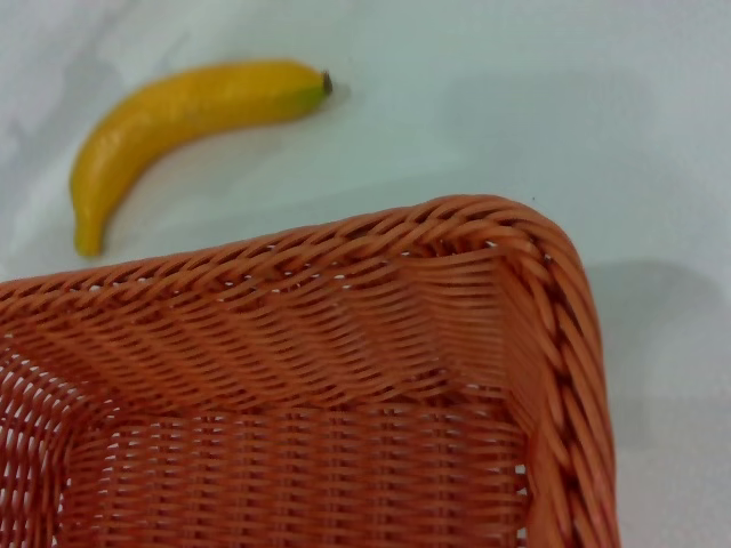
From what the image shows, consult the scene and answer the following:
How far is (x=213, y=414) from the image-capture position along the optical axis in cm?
31.7

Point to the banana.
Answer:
(184, 109)

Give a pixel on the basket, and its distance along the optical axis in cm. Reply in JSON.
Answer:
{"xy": [344, 400], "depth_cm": 29.7}
